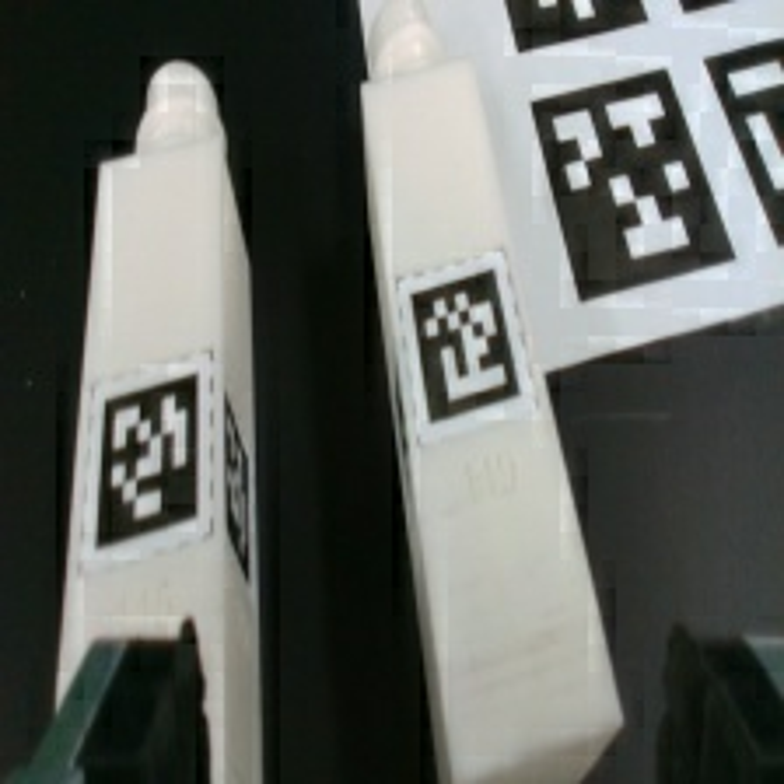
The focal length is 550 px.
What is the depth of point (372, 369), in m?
0.154
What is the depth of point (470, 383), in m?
0.118
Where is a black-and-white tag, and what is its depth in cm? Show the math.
Location: (463, 351)
Edges: (404, 358), (520, 333)
Apparent span = √((520 - 404)² + (358 - 333)²) = 119 px
Actual span ≈ 2.6 cm
Distance = focal length × actual span / apparent span = 550 × 2.6 / 119 = 12.0 cm
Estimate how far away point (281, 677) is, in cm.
12.9
